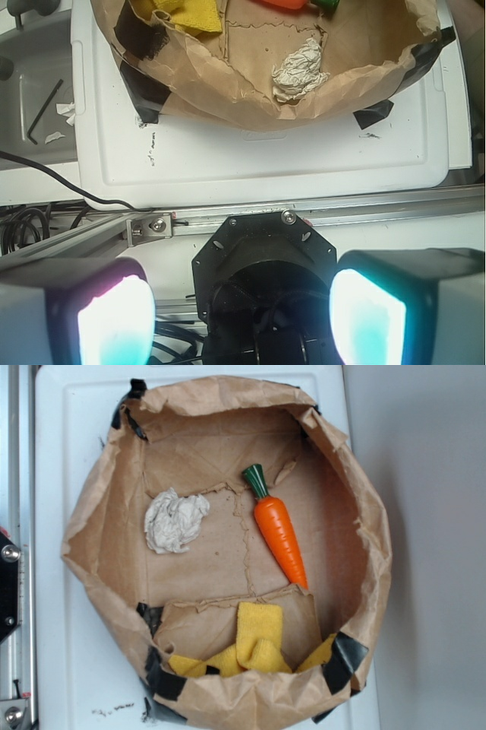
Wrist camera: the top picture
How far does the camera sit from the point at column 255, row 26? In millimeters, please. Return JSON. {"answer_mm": 273}
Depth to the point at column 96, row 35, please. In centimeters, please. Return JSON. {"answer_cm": 27.6}
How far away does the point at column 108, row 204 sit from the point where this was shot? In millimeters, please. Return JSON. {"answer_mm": 270}
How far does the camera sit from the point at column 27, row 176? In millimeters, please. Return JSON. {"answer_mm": 280}
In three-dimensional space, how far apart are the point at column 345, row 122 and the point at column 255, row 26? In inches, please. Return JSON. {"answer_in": 5.8}
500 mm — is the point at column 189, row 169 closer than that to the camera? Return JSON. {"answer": true}
